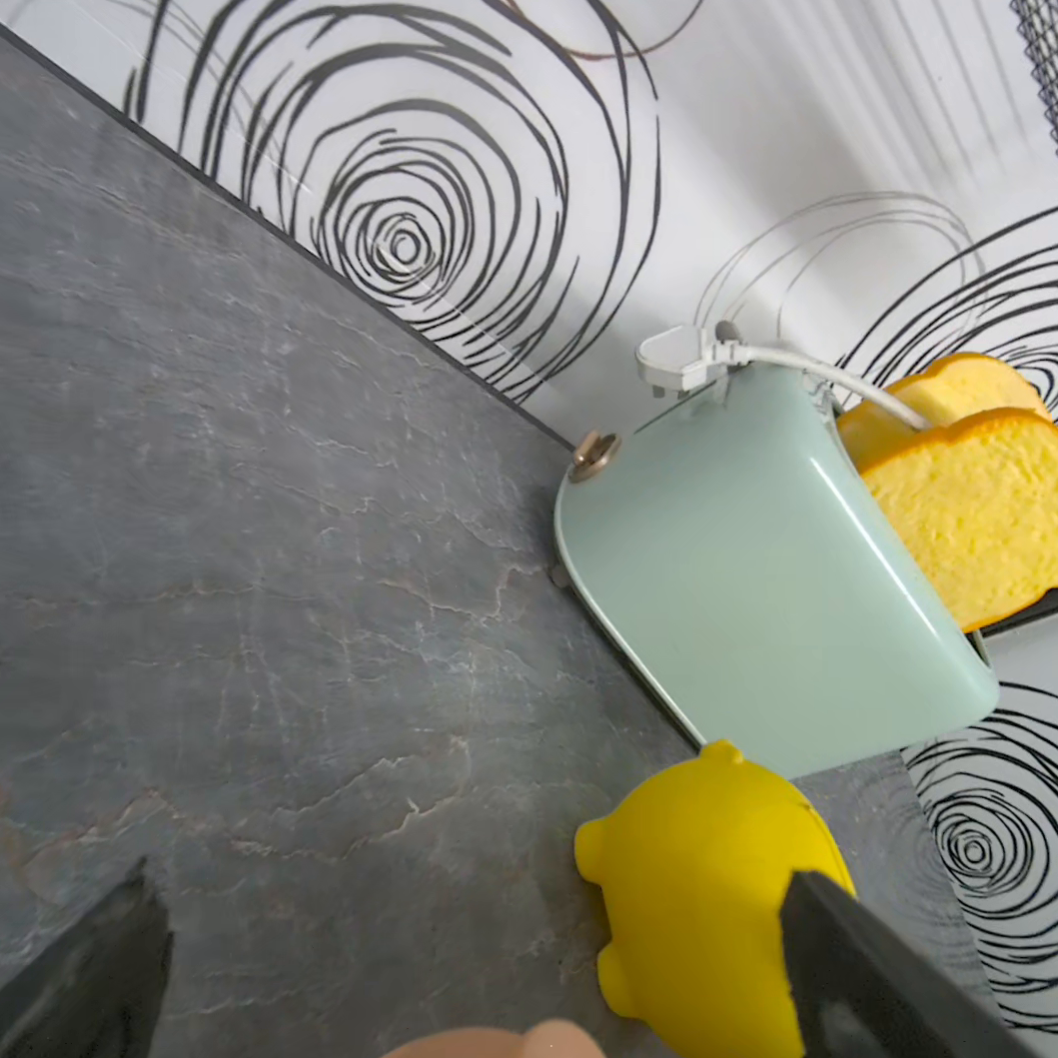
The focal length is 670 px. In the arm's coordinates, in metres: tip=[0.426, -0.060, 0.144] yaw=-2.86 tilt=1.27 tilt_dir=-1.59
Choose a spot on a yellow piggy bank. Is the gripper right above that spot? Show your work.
Yellow piggy bank: pixel (692, 856)
Where the gripper would land: (96, 988)
Gap right in the image ≈ 0.194 m
Gap up in the image ≈ 0.049 m
Image right, in the arm's axes = (cos(yaw), sin(yaw)) = (cos(-2.86), sin(-2.86)) = (-0.961, -0.278)
Image up, in the arm's axes = (-sin(yaw), cos(yaw)) = (0.278, -0.961)
Move = gap right * image right + gap up * image up = 0.194 * (-0.961, -0.278) + 0.049 * (0.278, -0.961) = (-0.173, -0.101) m
Target = tip + move = (0.426, -0.060) + (-0.173, -0.101) = (0.253, -0.161) m
Distance to move = sqrt((-0.173)^2 + (-0.101)^2) = 0.200 m
Lined up (within 0.02 m)? 0.200 >= 0.02, so no
